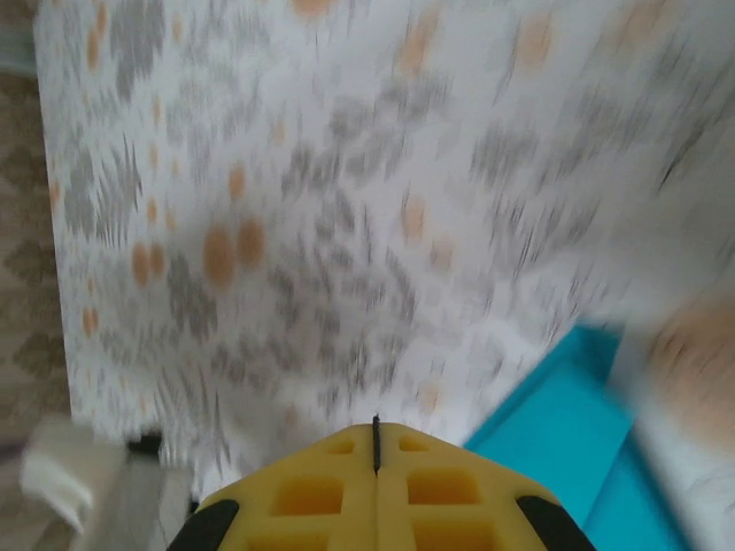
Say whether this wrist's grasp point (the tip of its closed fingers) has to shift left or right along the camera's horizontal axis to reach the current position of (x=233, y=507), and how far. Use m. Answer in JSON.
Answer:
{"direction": "left", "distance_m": 0.020}

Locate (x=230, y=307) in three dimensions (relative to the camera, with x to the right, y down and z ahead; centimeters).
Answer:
(-8.7, 2.0, 27.8)

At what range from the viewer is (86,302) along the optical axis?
1.752 ft

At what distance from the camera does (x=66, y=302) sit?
61.8cm

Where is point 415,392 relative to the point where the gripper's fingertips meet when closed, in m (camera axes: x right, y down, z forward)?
(0.016, 0.010, 0.083)

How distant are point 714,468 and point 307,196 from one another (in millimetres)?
178

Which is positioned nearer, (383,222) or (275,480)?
(275,480)

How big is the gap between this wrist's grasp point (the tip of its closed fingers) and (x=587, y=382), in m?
0.07

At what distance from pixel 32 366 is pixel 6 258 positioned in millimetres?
165

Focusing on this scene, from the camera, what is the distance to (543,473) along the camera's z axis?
0.14 metres

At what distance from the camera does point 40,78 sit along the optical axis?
2.081 feet

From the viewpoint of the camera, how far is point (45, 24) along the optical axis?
587mm

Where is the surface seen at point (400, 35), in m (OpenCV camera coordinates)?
(0.011, -0.091, 0.168)

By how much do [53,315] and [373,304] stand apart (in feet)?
2.31

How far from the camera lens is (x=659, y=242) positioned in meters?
0.11

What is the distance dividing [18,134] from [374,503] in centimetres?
85.5

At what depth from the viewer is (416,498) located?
6.9 cm

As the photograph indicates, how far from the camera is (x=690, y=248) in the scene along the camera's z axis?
109 mm

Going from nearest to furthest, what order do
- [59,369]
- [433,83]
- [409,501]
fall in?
1. [409,501]
2. [433,83]
3. [59,369]

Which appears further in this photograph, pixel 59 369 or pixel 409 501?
pixel 59 369

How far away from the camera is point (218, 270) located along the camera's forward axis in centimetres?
28.5

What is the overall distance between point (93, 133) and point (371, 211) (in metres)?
0.42

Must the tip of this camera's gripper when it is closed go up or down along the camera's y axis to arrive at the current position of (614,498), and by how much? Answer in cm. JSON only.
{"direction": "down", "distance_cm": 2.6}

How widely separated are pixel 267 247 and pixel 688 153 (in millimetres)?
191

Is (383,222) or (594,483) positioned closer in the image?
(594,483)

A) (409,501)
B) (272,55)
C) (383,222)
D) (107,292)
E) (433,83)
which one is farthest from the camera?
(107,292)

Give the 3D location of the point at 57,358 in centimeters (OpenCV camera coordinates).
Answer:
(-48.6, 13.0, 68.8)
